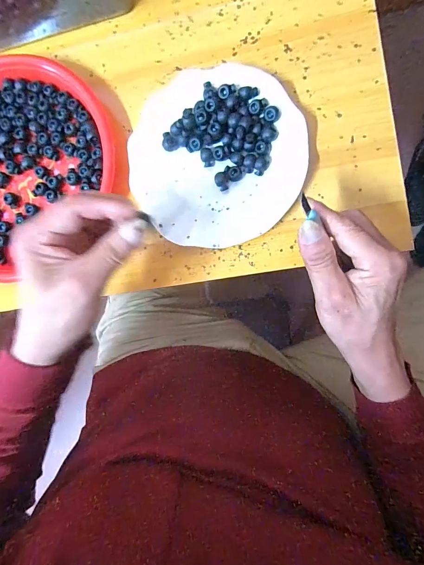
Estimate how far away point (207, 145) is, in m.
0.338
